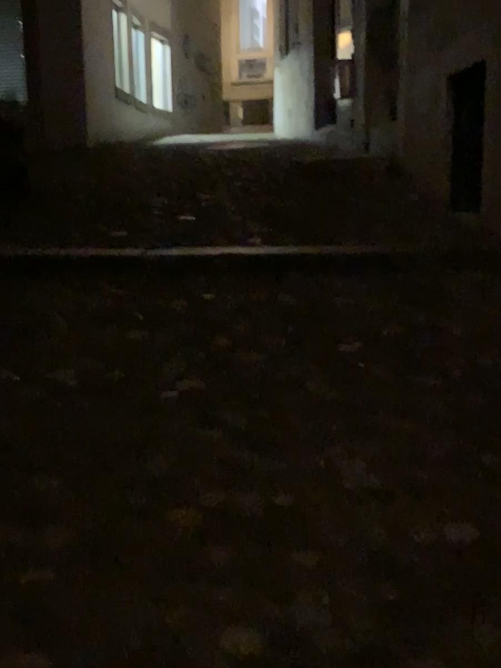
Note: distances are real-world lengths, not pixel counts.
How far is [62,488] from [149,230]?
2.64 metres

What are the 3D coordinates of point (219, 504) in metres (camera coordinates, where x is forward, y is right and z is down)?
(2.27, -0.08, 0.44)

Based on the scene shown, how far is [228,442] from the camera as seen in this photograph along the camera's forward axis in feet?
8.48

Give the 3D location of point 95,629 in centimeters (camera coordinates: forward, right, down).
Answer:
(181, -32, 62)

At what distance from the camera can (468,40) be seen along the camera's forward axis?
4738mm

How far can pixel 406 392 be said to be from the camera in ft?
9.43

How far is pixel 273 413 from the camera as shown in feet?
9.06

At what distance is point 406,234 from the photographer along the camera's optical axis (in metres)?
4.66

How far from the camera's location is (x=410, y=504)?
2262mm

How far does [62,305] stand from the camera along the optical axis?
12.1 feet

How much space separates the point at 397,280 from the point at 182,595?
7.77 feet

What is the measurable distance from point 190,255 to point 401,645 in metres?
2.85

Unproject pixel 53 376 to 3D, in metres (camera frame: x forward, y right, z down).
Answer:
(3.00, -0.67, 0.14)

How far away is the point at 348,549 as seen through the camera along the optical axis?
2090mm

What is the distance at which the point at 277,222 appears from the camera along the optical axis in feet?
16.2

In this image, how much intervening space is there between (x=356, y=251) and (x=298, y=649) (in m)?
2.85
